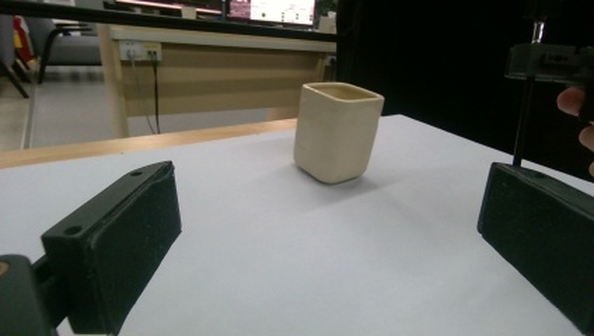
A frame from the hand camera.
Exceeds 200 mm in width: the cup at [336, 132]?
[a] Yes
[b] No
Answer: [b] No
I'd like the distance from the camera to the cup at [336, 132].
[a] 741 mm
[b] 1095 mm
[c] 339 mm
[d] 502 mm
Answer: [c] 339 mm
